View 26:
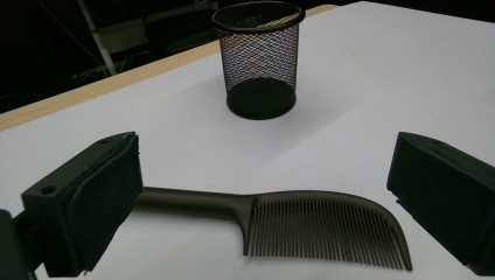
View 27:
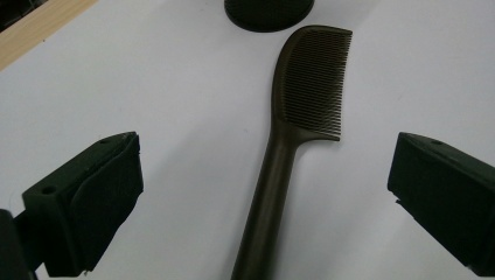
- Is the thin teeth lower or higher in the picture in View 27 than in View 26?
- Higher
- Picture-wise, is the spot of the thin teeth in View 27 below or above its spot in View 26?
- Above
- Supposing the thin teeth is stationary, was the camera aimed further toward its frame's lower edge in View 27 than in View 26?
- Yes
